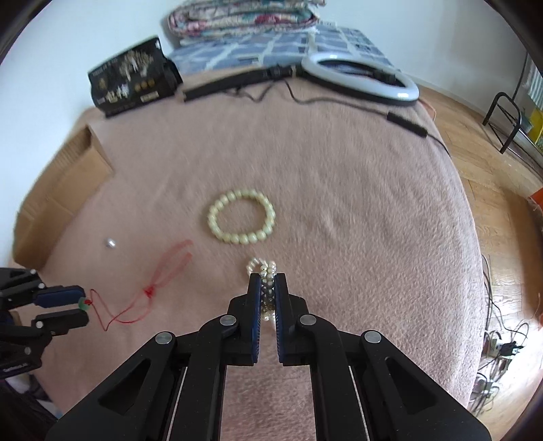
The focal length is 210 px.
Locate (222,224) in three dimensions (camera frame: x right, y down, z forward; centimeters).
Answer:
(-4.2, -0.1, 19.0)

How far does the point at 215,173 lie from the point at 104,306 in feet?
0.642

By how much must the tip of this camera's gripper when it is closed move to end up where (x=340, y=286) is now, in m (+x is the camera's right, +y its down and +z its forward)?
(0.057, 0.012, 0.025)

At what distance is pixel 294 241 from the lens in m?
0.175

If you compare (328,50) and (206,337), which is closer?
(206,337)

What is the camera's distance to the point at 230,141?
0.807ft

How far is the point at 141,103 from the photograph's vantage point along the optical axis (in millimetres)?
352

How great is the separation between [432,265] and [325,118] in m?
0.226

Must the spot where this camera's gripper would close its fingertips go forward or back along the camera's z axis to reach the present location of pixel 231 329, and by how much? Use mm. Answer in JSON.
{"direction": "back", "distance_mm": 57}

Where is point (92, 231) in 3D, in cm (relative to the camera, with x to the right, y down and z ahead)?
(-23.3, 0.9, 20.7)

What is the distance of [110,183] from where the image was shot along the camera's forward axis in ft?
0.804

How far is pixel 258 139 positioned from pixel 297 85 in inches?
6.61

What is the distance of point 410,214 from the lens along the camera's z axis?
0.174m

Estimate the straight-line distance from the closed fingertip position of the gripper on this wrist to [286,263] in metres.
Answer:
0.041

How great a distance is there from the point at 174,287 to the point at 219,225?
0.231ft

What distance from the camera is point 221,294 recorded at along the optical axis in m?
0.161

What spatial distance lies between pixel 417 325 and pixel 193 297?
0.193 m

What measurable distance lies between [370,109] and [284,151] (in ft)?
0.577

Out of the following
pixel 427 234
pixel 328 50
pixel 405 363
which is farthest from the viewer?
pixel 328 50

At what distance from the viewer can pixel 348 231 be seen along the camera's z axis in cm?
17.4

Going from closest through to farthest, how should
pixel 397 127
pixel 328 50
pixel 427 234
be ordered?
pixel 427 234
pixel 397 127
pixel 328 50

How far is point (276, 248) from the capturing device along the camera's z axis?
0.174 metres

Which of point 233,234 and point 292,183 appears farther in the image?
point 292,183

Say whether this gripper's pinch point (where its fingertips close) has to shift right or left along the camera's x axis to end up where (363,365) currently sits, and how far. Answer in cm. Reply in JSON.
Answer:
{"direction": "right", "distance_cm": 3.4}

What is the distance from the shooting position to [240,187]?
0.685 feet

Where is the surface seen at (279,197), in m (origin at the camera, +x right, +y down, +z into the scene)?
(0.012, -0.027, 0.198)

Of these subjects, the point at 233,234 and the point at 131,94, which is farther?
the point at 131,94
